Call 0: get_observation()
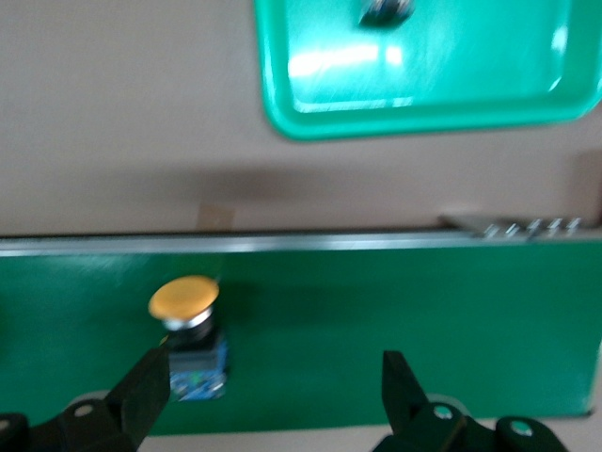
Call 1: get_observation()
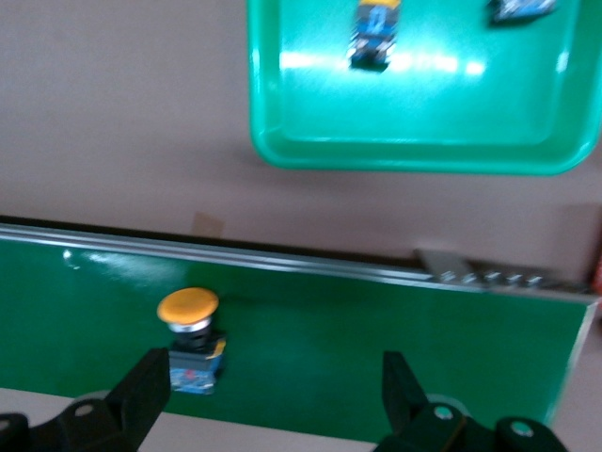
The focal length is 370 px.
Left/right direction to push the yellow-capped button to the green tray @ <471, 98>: right.
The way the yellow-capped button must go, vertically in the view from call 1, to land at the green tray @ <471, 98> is up.
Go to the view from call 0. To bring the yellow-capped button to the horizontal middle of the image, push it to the right.
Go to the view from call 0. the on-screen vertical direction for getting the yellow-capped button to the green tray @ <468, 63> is up
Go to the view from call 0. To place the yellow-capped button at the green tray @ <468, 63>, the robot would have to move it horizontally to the right in the image.
